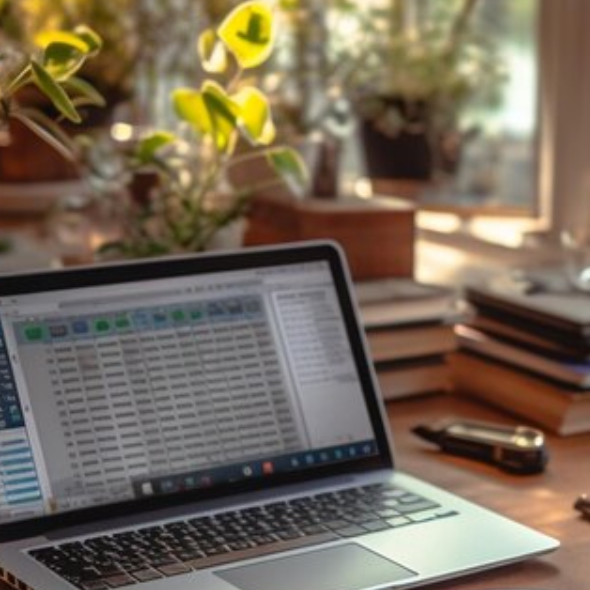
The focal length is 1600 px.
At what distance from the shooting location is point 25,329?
1.28m

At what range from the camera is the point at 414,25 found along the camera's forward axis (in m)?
2.63

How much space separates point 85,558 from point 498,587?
0.31 metres

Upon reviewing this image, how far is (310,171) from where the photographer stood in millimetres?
1857

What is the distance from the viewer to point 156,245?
1.71 meters

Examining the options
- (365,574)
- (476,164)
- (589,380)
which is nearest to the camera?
(365,574)

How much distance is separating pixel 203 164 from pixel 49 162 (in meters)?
0.87

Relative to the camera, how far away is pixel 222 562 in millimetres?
1184

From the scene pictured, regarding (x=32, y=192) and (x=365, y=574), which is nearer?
(x=365, y=574)

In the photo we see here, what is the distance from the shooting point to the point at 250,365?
4.43 feet

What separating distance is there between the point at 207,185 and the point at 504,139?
894 mm

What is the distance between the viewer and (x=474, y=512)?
1293 millimetres

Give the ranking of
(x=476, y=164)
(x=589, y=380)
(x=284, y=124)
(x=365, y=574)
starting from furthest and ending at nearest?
1. (x=476, y=164)
2. (x=284, y=124)
3. (x=589, y=380)
4. (x=365, y=574)

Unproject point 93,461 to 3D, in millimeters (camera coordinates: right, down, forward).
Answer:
(-158, 131, 1261)

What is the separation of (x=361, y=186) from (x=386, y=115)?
1.04 feet

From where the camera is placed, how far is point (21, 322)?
1277 millimetres

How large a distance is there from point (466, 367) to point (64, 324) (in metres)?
0.54

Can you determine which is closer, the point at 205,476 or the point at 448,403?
the point at 205,476

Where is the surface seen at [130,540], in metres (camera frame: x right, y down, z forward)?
(-0.13, 0.19, 1.22)

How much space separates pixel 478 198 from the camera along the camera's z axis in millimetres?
2472

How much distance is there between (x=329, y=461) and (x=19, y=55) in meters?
1.21

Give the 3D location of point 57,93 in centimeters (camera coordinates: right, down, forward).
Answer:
(-18, -15, 121)

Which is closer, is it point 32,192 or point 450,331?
point 450,331
